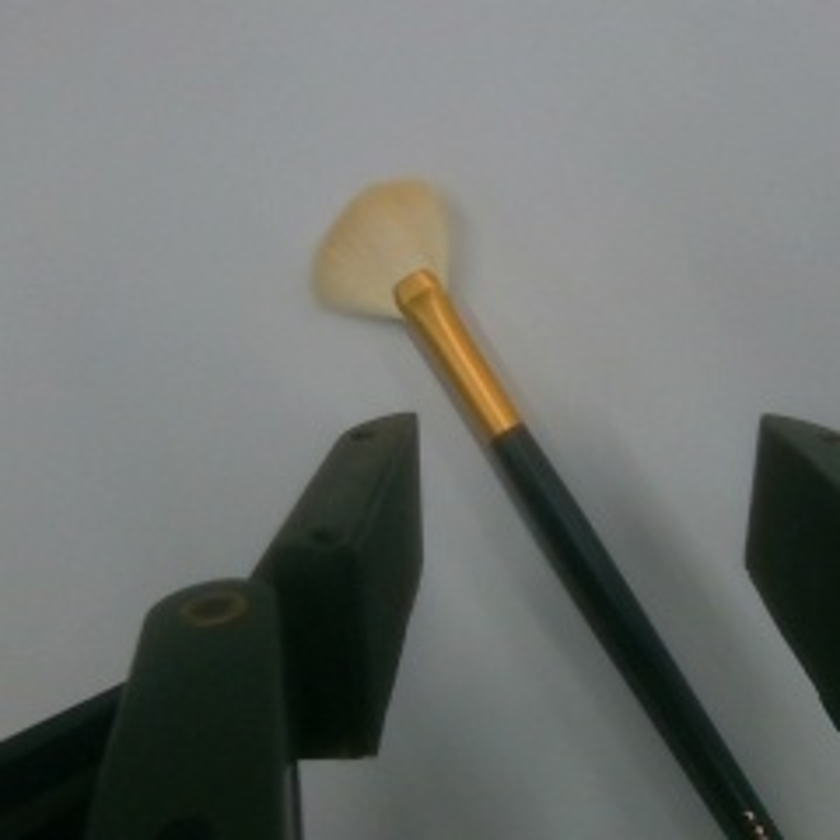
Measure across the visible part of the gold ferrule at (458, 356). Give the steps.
True span ≈ 3.5 cm
Endpoints: (406, 277), (507, 429)
Apparent span = √((507 − 406)² + (429 − 277)²) = 182 px
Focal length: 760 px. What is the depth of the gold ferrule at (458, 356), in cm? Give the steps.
Depth = focal length × true span / apparent span = 760 × 3.5 / 182 = 14.6 cm
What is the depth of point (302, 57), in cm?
16.4
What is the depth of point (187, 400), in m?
0.142
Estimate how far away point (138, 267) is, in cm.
14.9
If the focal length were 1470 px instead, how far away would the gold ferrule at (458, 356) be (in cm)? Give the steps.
Depth = focal length × true span / apparent span = 1470 × 3.5 / 182 = 28.3 cm
